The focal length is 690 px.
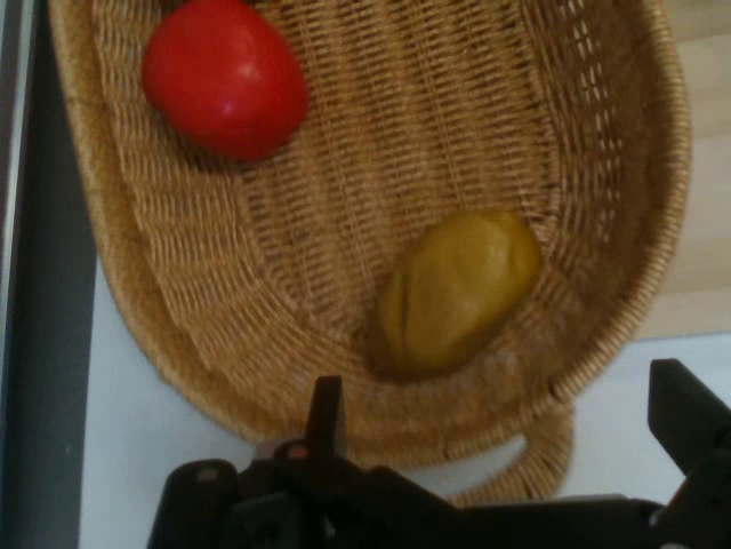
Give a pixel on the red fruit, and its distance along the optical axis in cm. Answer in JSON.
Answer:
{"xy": [224, 76], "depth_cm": 31.6}

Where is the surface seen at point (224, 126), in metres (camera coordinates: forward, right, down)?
(0.324, -0.066, -0.069)

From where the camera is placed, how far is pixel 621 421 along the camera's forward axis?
329 millimetres

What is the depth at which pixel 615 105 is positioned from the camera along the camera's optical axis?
298mm

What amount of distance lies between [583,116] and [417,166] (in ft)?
0.269

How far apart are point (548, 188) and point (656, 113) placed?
0.221 ft

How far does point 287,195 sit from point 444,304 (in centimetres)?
11.3

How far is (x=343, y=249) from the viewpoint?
1.171ft

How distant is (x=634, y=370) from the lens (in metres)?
0.329

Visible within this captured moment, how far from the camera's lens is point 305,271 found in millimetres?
361

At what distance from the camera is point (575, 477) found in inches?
13.00

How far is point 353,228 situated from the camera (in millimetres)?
356

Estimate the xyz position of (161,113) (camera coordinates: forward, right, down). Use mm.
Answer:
(333, -98, -77)

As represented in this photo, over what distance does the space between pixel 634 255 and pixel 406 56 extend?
15.4cm

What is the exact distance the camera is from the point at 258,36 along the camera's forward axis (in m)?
0.321
